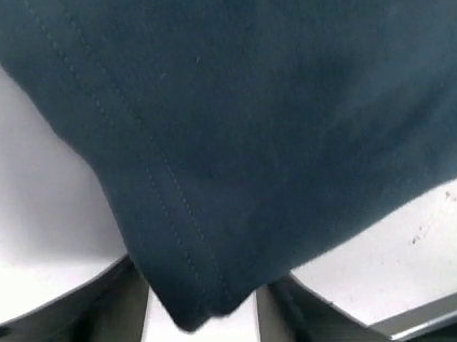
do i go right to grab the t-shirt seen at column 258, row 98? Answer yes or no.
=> Yes.
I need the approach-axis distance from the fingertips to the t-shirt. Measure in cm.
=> About 0.8 centimetres.
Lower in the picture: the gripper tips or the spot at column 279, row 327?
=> The spot at column 279, row 327.
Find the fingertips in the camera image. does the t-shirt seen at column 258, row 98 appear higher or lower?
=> Higher.
